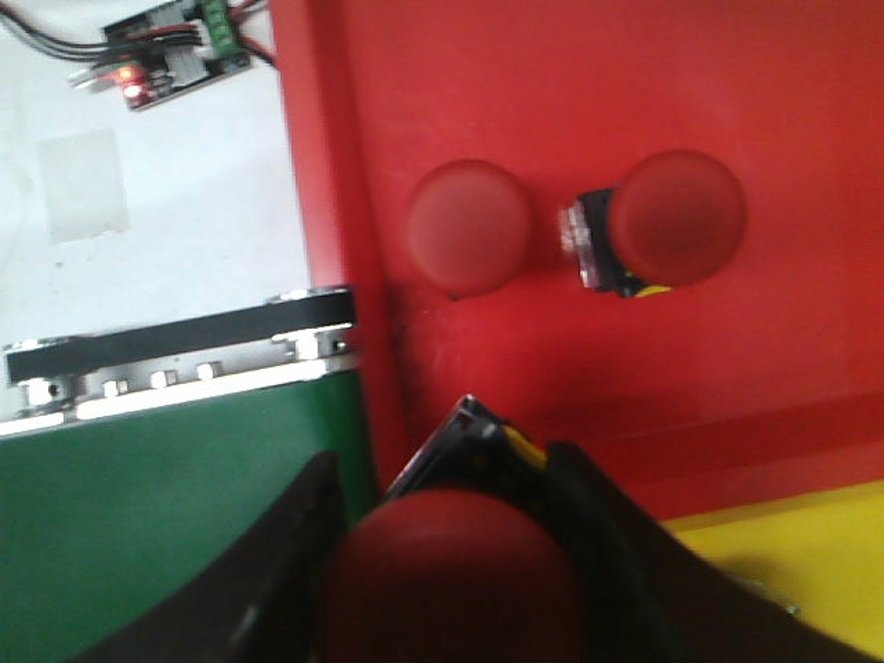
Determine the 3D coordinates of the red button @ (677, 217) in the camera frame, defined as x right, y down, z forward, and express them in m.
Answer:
0.066, -0.027, 0.187
